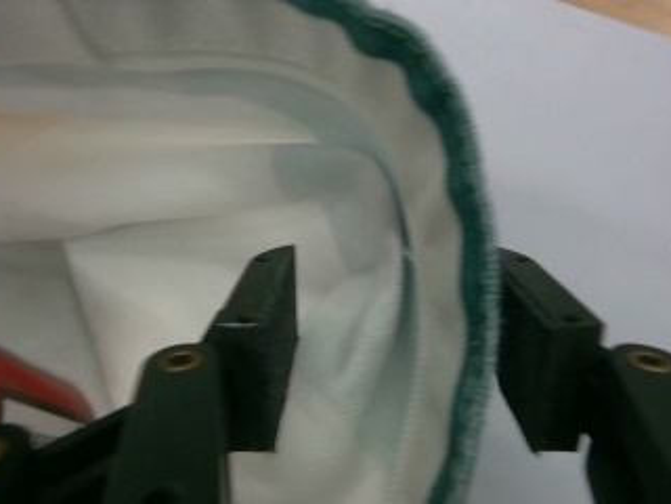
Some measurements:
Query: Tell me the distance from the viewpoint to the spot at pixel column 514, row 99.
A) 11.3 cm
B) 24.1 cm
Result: B
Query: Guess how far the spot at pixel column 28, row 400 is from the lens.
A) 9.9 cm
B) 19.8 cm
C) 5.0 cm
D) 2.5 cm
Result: A
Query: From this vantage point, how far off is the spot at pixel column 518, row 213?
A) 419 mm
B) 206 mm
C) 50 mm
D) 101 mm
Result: B
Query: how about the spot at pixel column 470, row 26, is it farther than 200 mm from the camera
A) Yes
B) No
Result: A
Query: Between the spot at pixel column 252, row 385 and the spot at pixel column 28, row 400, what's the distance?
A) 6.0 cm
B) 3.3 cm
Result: A
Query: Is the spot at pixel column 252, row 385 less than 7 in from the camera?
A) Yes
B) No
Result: A
